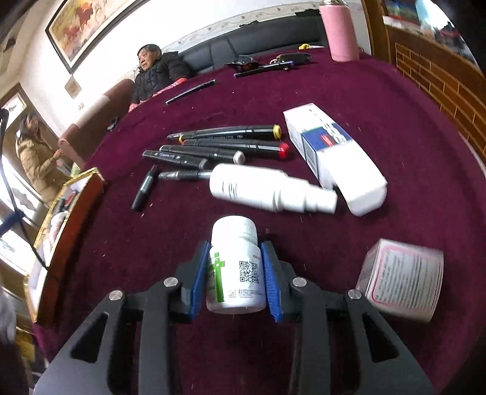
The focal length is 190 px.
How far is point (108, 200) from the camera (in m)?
0.26
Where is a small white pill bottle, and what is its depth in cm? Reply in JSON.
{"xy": [235, 267], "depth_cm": 9.6}
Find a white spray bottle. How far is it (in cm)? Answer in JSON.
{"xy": [270, 188], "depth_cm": 12.5}
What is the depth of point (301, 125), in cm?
13.5
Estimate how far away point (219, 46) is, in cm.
99.3
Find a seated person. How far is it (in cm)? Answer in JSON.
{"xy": [158, 73], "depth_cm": 98.5}
